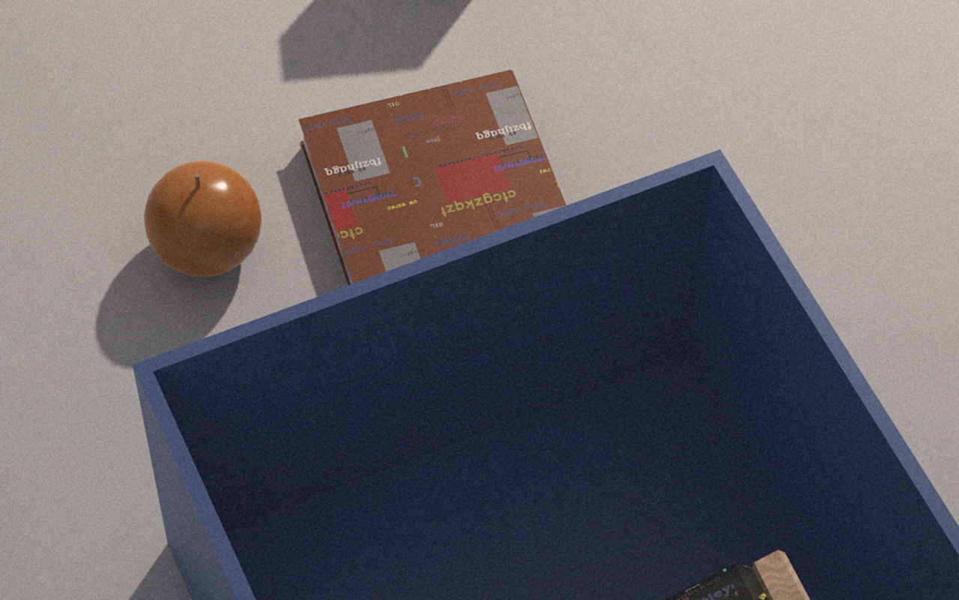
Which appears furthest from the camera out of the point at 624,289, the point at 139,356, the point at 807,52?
the point at 807,52

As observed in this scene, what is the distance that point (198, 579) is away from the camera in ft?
3.951

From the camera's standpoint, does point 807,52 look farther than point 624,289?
Yes

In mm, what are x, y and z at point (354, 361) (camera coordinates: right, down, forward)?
(-60, 30, 1214)

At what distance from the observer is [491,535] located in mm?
1290

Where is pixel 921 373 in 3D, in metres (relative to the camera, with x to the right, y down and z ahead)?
(0.236, 0.039, 1.350)

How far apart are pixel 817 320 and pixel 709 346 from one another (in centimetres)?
15.4

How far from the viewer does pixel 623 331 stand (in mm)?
1305

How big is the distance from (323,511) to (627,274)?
0.199 m

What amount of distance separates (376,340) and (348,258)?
16.2 centimetres

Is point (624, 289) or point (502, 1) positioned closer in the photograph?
point (624, 289)

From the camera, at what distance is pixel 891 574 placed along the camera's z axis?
46.57 inches

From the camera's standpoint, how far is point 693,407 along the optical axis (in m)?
1.334

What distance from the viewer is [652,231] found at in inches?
48.73

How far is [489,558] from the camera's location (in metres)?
1.283

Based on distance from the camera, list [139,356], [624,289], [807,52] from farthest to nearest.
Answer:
1. [807,52]
2. [139,356]
3. [624,289]

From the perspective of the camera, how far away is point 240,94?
1.451 metres

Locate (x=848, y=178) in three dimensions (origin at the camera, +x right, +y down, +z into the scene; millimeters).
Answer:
(207, -68, 1422)

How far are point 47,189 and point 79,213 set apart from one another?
25 millimetres

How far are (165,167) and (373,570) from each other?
283 millimetres

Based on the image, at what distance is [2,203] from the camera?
55.40 inches

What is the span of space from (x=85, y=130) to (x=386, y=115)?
0.173 metres
